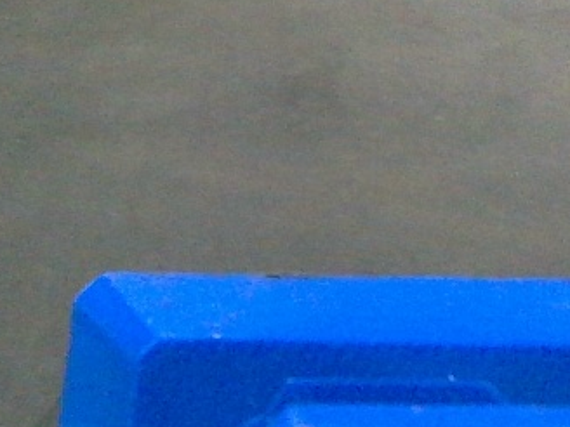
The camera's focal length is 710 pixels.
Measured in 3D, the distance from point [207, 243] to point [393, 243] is 13.2 cm.
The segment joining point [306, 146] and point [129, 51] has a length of 28.5 cm.
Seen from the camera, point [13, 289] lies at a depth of 44.5 cm.
